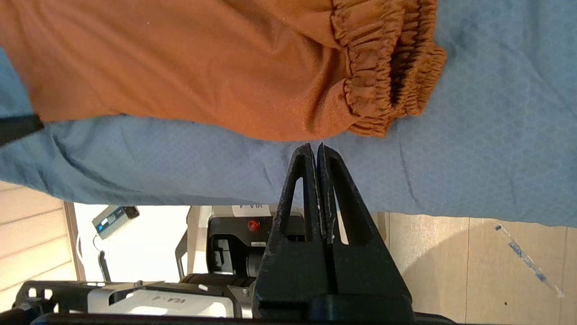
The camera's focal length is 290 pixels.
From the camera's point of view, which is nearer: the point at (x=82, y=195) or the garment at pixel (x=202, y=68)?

the garment at pixel (x=202, y=68)

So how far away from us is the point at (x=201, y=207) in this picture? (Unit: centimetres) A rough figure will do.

about 78 centimetres

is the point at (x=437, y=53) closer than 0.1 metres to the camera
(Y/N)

N

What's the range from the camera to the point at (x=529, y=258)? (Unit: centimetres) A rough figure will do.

about 73 centimetres

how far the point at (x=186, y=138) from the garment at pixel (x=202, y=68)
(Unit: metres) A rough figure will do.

about 0.11 metres

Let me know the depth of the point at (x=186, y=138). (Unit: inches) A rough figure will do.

about 13 inches

